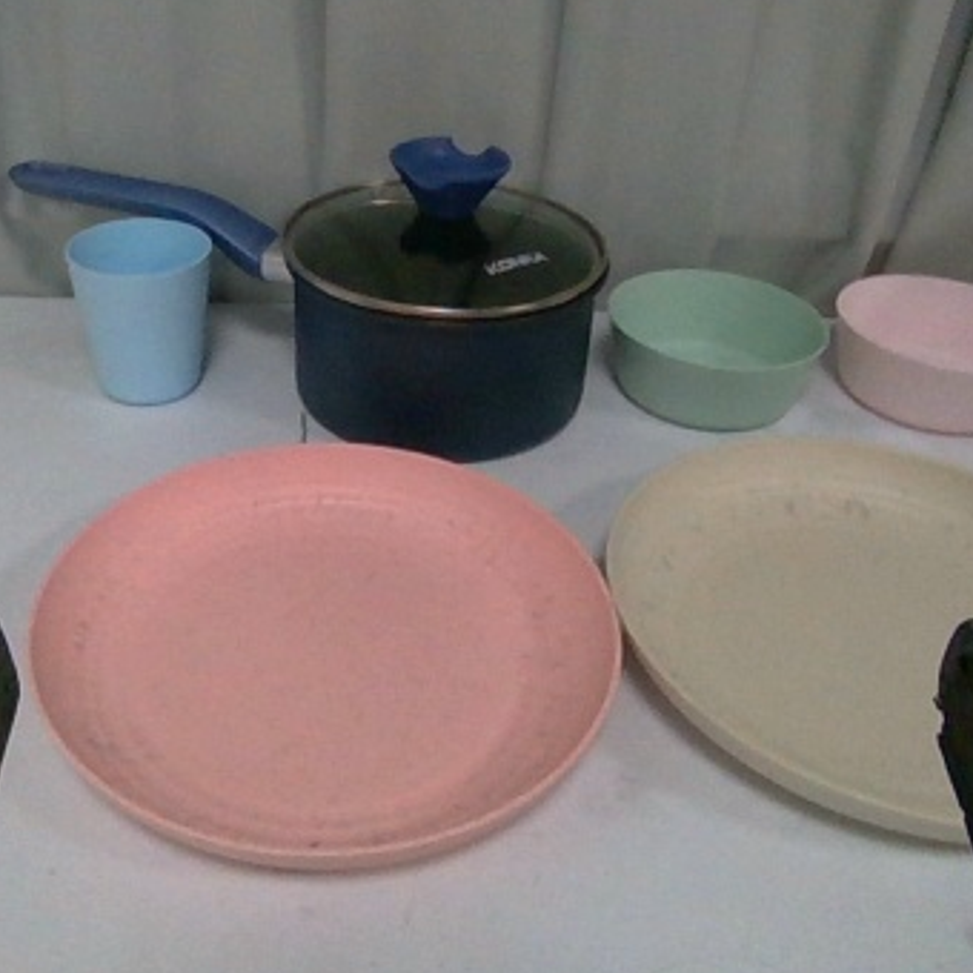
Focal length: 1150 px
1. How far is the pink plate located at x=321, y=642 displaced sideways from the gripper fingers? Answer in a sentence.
Centering the tool tip on the pink plate calls for a sideways translation of 1.9 centimeters to the left.
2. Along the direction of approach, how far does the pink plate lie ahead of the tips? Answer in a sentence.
Along the tool axis, the pink plate sits beyond the tool tip by 27.9 centimeters.
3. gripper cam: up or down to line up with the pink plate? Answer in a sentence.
From the wrist cam's viewpoint, getting the tool on the pink plate means going down.
